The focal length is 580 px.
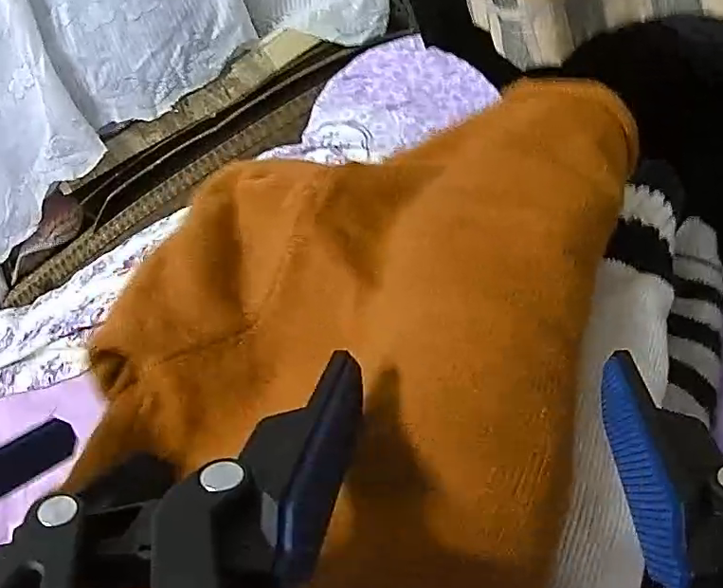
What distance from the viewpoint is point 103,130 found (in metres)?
0.72

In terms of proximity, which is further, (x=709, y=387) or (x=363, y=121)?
(x=363, y=121)

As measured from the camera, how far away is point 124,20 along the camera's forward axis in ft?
2.21

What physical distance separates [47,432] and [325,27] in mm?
684

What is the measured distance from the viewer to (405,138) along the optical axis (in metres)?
0.56

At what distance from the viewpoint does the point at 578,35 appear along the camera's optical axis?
1.245 feet

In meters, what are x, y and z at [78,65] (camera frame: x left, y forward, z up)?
(0.395, 0.674, 0.282)

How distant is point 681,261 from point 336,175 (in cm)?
17.0

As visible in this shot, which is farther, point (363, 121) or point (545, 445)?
point (363, 121)

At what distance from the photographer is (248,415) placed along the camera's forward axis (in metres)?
0.17

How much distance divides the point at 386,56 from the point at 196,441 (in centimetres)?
55.7

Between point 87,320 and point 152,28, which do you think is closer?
point 87,320

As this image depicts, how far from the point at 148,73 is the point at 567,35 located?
0.56 m

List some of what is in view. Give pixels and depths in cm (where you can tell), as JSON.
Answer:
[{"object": "orange garment", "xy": [386, 331]}, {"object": "white garment", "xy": [590, 505], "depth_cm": 13.3}]

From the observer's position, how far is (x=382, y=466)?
4.95 inches

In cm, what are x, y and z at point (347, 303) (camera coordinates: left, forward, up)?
(0.4, 17.7, -0.3)

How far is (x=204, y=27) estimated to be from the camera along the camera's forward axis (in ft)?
2.33

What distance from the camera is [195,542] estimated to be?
7.2 cm
